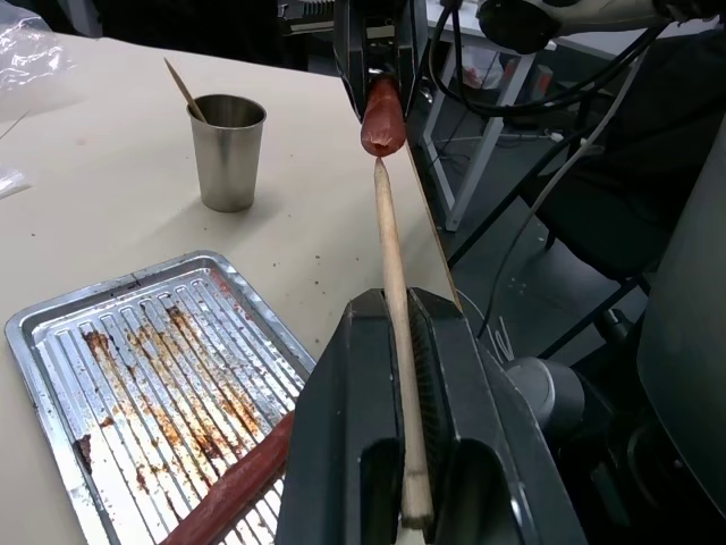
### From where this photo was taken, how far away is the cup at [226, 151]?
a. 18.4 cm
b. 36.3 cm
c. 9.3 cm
b. 36.3 cm

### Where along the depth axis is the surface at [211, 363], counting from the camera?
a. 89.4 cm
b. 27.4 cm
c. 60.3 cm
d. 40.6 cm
b. 27.4 cm

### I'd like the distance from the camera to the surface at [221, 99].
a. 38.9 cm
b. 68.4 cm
a. 38.9 cm

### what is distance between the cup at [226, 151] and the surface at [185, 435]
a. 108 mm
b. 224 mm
b. 224 mm

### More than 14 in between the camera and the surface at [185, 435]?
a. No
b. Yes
a. No

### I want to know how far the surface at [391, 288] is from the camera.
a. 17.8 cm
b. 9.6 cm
b. 9.6 cm

